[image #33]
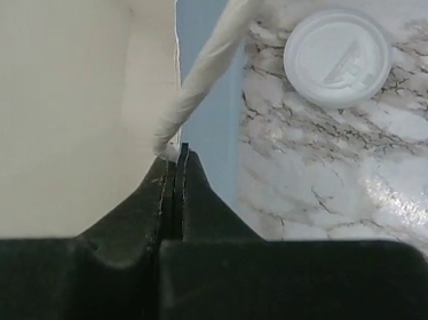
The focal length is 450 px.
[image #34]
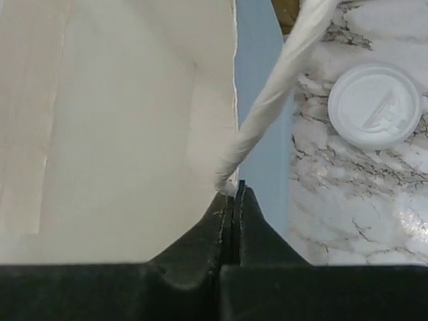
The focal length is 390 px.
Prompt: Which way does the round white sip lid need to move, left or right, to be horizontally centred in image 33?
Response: left

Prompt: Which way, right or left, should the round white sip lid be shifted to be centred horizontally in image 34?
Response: left

